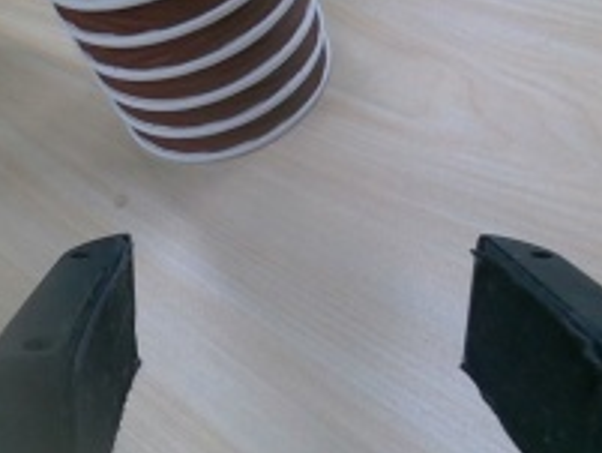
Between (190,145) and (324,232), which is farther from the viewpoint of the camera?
(190,145)

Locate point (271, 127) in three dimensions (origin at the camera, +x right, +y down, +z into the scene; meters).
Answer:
(-0.011, -0.036, 0.236)

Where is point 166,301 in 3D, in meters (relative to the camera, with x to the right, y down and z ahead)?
(-0.045, 0.025, 0.214)

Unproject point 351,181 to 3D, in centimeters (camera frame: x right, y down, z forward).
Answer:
(1.7, -1.5, 22.3)

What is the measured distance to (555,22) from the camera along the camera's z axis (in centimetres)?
24.2

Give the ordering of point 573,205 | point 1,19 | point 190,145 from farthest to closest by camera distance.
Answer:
point 1,19, point 190,145, point 573,205

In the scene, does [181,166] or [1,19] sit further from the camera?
[1,19]

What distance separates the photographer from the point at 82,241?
236mm

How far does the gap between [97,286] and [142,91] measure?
5.65 inches

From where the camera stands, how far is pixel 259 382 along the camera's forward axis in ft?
0.63

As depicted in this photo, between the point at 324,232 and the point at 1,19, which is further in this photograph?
the point at 1,19

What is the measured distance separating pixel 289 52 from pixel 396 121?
4.5 centimetres

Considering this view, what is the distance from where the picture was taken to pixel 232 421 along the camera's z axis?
0.19m

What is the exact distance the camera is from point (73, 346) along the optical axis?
0.07 m

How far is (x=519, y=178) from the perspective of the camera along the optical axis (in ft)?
0.69

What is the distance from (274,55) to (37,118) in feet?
0.41

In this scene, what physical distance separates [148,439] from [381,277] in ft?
0.28

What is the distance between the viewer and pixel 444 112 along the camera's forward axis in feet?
0.76

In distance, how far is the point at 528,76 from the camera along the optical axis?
0.23 meters

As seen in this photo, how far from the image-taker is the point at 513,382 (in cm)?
9.4

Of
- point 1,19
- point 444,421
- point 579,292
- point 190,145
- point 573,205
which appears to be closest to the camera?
point 579,292

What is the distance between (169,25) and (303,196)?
72mm

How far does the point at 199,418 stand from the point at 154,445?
1.5 cm
